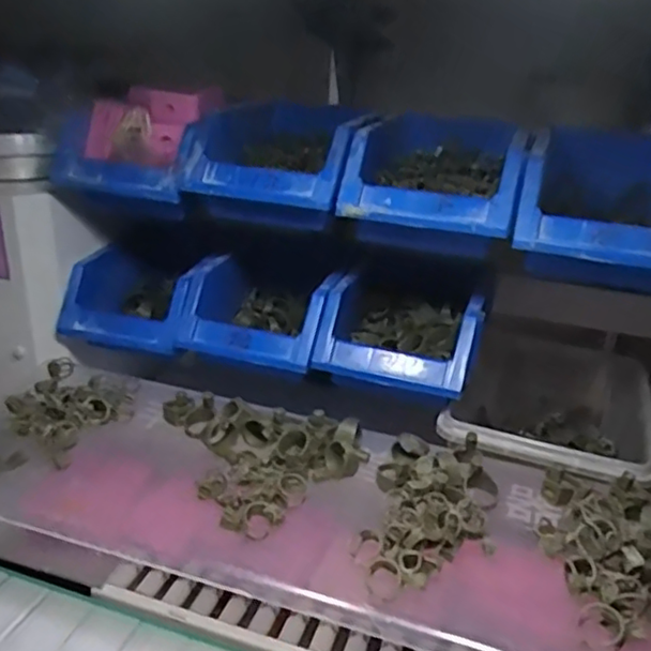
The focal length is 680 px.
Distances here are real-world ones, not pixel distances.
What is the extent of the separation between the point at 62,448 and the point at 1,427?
0.186ft

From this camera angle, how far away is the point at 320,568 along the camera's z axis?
1.691 feet

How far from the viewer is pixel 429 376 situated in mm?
524

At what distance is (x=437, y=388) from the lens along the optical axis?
0.519 metres

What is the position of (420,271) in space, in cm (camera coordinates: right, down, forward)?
(8.5, -4.9, 60.7)

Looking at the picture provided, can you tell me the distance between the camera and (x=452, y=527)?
415 millimetres

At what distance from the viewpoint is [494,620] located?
47.1cm

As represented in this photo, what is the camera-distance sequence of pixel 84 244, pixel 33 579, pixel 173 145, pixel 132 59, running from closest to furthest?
pixel 33 579
pixel 173 145
pixel 84 244
pixel 132 59

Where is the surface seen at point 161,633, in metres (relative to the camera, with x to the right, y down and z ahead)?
(-0.114, 0.214, 0.469)

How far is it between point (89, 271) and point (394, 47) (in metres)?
0.444

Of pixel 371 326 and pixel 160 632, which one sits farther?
pixel 371 326

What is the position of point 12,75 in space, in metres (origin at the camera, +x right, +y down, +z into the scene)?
(-0.291, -0.232, 0.626)

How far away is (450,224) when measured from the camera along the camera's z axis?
0.466 m

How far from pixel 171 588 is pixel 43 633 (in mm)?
93

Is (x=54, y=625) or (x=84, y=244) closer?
(x=54, y=625)

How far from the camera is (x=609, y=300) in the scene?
62.7 cm

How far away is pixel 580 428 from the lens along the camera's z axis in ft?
2.098

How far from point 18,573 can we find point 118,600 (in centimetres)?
8.4

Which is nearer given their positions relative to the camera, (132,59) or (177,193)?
(177,193)

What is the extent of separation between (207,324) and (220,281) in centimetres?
5.5

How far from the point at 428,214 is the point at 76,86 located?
0.451 m

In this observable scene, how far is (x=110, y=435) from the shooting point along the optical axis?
50.9cm

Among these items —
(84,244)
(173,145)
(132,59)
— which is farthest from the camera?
(132,59)
